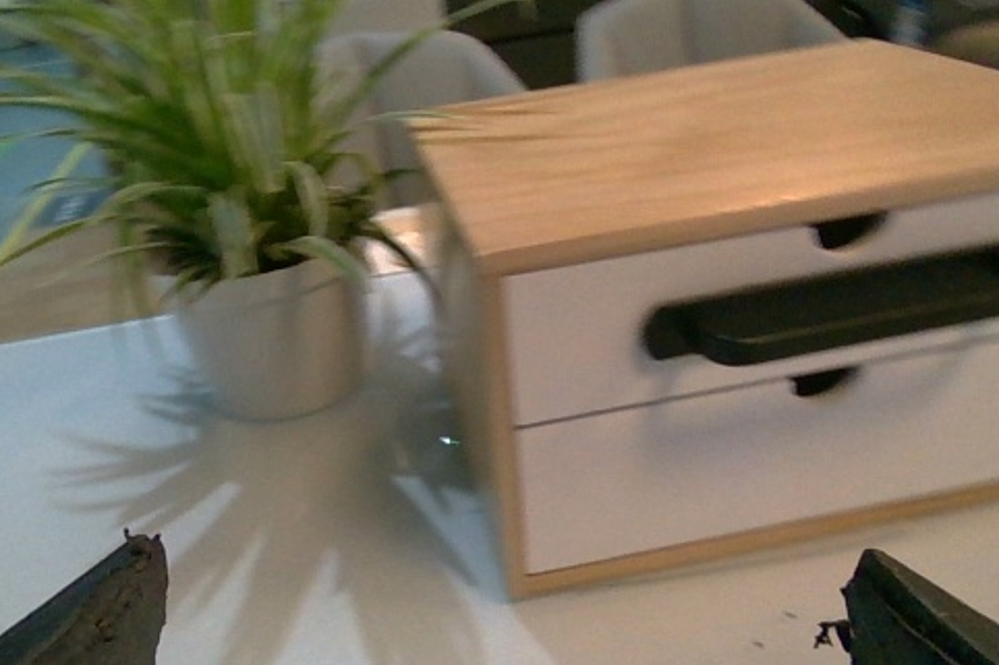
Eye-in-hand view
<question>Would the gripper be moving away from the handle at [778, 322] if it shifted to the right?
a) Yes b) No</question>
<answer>b</answer>
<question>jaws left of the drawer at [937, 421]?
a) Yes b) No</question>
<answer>a</answer>
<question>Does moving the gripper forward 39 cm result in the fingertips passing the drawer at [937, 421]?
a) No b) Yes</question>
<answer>b</answer>
